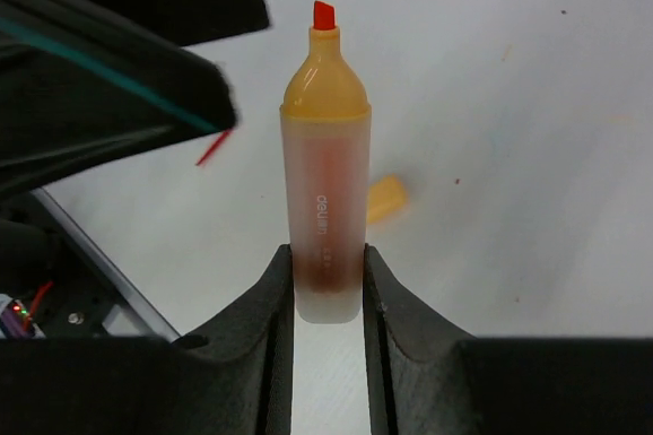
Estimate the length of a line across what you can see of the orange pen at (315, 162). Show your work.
Physical size ~ 2.3 cm
Edge pixels: (285, 162), (367, 162)
Size in the image = 367 - 285 = 82 px
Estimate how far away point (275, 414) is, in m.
0.088
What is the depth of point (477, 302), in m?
0.266
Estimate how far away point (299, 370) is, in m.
0.294
